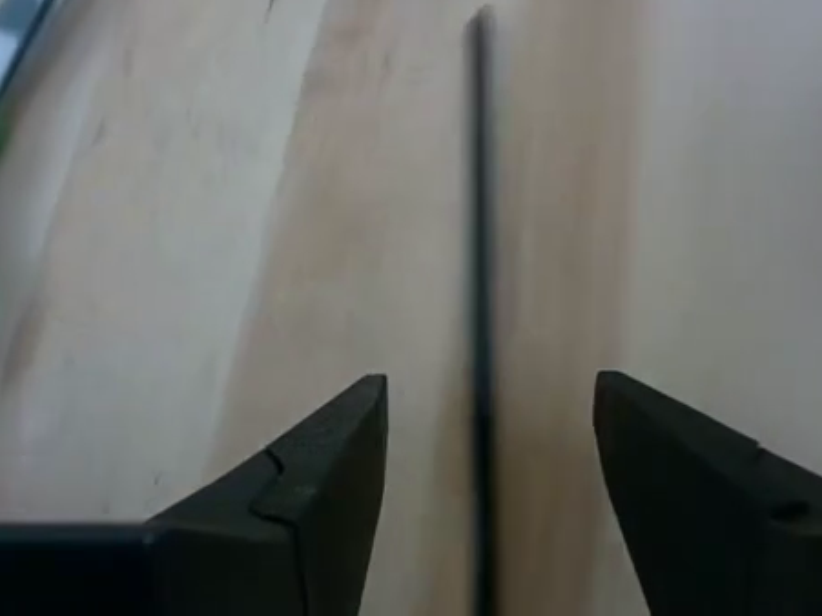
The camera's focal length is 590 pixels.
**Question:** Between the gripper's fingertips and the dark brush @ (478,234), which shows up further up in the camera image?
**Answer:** the dark brush @ (478,234)

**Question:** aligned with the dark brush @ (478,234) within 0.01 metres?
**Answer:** no

